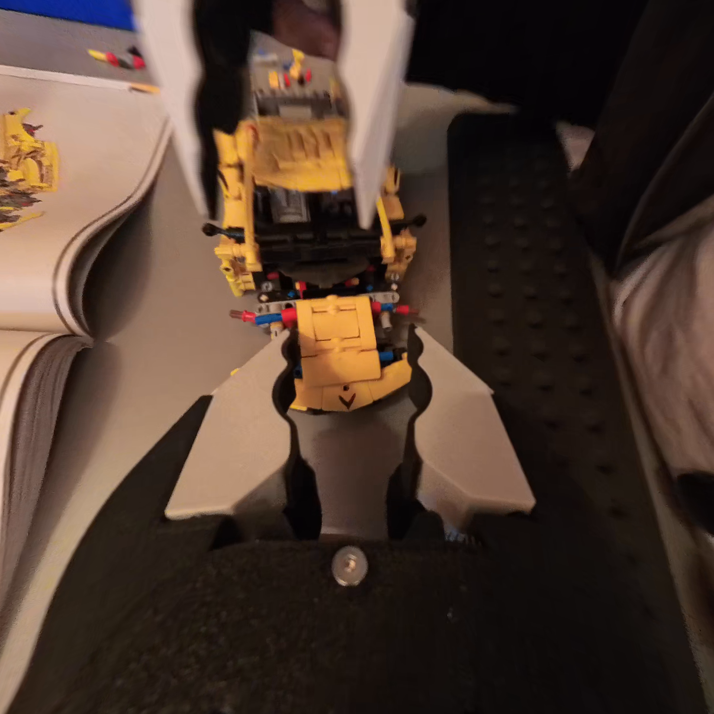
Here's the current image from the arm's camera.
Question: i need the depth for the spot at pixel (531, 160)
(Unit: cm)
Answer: 26.3 cm

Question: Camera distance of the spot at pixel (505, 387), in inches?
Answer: 7.1 in

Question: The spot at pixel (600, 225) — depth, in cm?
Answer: 23.9 cm

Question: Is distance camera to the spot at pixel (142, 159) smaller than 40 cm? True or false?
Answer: true

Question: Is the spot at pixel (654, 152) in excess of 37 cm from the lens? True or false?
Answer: false

